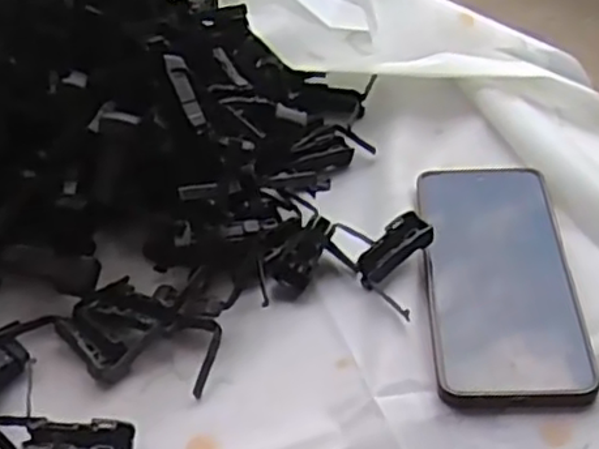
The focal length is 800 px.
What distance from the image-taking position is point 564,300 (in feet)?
1.368

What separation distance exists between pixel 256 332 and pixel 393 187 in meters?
0.133

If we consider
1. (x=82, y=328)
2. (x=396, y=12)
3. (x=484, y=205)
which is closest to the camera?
(x=82, y=328)

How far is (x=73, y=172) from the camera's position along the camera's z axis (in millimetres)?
444

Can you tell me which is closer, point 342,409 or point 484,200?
point 342,409

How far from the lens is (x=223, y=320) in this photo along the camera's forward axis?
433mm

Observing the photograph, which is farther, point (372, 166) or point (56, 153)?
point (372, 166)

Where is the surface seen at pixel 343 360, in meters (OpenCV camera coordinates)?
(0.022, 0.069, 0.403)

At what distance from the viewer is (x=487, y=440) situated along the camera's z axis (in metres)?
0.371

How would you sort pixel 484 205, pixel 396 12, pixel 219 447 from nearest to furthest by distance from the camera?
pixel 219 447 < pixel 484 205 < pixel 396 12

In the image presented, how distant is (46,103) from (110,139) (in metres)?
0.055

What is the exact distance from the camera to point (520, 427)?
37.6 centimetres

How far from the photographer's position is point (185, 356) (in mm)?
419

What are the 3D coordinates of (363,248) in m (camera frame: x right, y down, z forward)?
(0.036, 0.014, 0.445)

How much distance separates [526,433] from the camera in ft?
1.222

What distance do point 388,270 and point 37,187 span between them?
194mm

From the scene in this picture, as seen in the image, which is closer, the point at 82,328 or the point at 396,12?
the point at 82,328

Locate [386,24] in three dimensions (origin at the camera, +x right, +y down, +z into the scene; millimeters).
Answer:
(61, -141, 559)

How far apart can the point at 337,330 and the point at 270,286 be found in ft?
0.156

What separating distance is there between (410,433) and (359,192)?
178 millimetres

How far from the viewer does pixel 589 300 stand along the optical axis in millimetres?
416

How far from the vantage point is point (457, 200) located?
48.1 centimetres

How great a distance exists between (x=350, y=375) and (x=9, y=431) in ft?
0.533
